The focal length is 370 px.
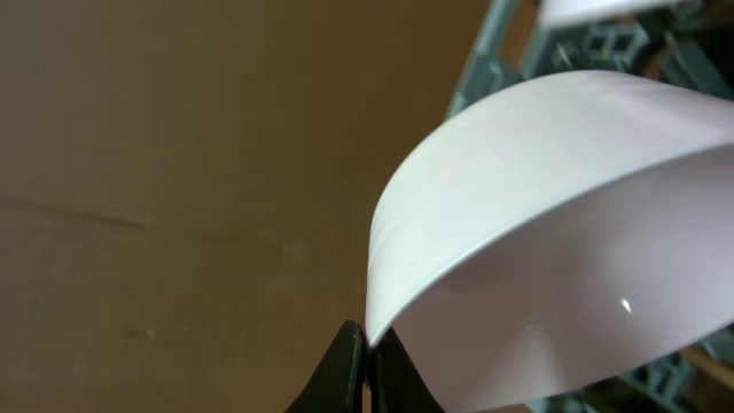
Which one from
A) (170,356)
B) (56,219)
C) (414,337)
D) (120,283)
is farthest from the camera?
(170,356)

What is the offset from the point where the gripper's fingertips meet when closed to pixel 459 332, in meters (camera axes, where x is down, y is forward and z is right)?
(0.012, 0.042, 0.035)

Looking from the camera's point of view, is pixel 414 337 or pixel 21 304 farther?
pixel 21 304

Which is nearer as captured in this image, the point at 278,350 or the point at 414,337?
the point at 414,337

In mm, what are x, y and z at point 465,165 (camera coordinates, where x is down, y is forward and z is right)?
(-9, 80, 21)

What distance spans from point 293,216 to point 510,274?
250mm

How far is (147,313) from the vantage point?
1.069 ft

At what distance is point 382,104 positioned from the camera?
14.12 inches

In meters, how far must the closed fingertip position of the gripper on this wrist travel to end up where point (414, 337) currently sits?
0.04

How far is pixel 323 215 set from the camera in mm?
372

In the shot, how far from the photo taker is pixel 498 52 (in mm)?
244

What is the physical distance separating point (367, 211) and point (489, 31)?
211 millimetres

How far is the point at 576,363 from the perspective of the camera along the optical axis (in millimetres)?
137

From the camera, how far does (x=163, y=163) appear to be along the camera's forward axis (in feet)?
0.95

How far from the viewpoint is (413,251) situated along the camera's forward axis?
75 mm

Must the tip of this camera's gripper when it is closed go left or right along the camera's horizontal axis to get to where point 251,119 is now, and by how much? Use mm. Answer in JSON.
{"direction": "left", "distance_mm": 96}

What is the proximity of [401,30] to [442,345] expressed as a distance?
297mm

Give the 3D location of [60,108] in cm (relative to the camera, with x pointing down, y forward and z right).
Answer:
(-6.7, 25.0, -20.9)

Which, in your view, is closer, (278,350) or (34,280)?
(34,280)

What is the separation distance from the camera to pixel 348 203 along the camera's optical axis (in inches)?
15.01

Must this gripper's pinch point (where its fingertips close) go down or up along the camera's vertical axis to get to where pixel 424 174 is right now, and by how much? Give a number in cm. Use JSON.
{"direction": "up", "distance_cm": 4.1}

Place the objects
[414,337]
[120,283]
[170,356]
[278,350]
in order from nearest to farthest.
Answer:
[414,337], [120,283], [170,356], [278,350]

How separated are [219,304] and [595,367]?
0.32 meters

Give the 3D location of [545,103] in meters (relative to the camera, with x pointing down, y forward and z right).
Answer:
(-0.023, 0.081, 0.039)

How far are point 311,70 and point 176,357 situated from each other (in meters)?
0.29

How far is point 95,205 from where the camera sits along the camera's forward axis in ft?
0.92

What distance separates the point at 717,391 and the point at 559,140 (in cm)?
20.1
